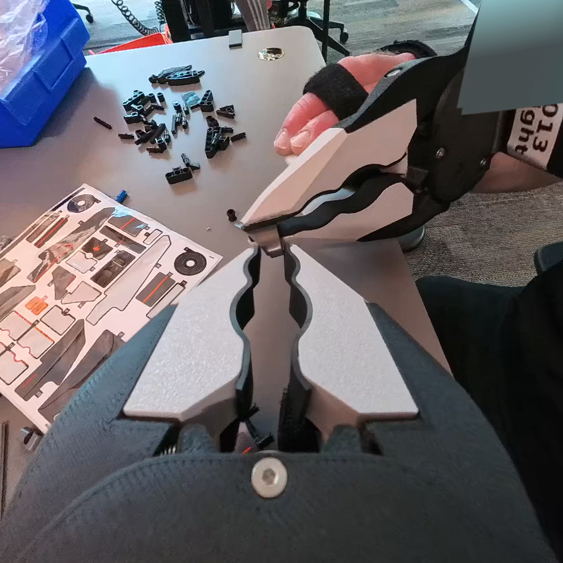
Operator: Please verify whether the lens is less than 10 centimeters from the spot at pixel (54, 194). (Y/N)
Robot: N
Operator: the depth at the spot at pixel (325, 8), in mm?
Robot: 1318 millimeters
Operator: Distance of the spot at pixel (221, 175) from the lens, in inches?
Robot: 10.6 inches
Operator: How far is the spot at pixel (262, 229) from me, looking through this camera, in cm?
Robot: 14.7 centimeters
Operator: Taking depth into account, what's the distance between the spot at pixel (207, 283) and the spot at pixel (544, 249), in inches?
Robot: 17.9 inches
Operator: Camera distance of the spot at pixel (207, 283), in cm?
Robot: 10.4 centimeters
